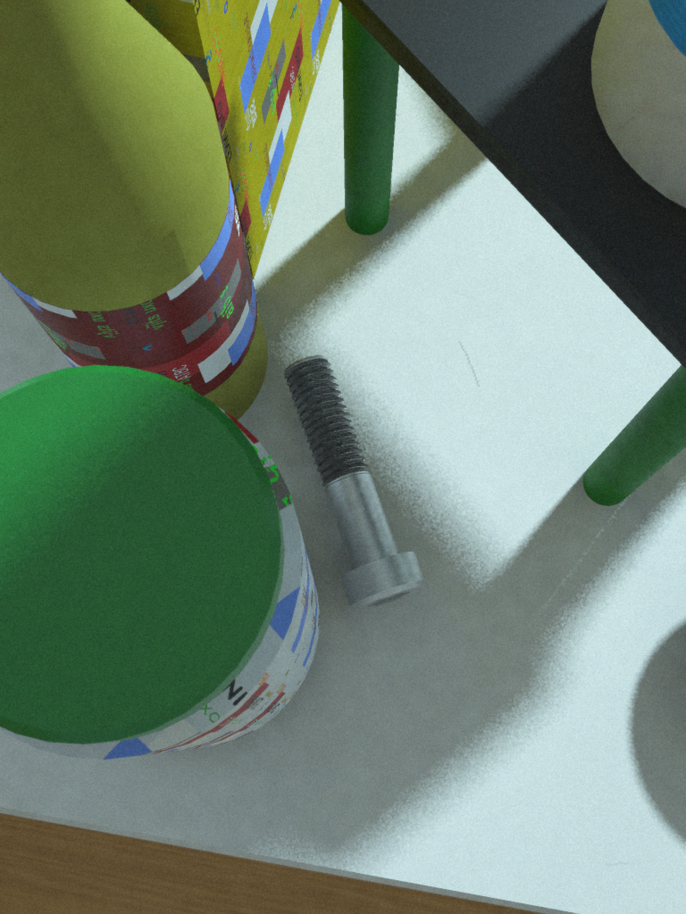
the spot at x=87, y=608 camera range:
19.4 cm
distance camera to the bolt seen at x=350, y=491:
32.7 cm
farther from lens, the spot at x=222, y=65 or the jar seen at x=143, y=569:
The spot at x=222, y=65
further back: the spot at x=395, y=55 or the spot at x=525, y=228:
The spot at x=525, y=228
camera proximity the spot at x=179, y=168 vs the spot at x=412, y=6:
The spot at x=179, y=168
